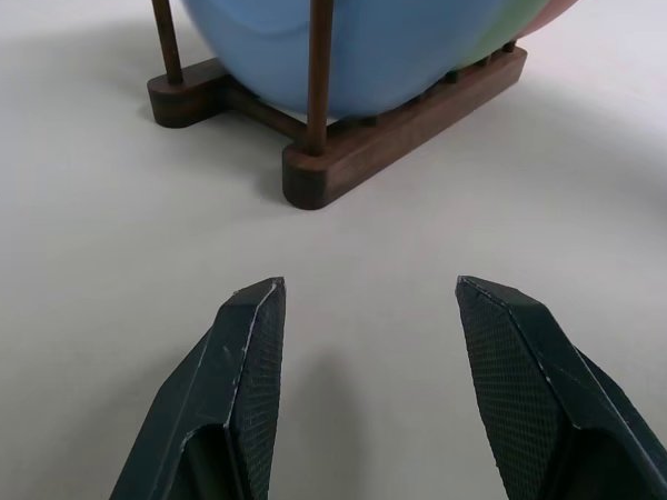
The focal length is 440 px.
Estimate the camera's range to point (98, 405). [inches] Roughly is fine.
4 in
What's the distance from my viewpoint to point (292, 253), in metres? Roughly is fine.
0.16 m
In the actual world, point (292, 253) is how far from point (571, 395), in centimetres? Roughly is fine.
11 cm
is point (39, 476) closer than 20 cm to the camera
Yes
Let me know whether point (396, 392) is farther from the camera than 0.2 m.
No
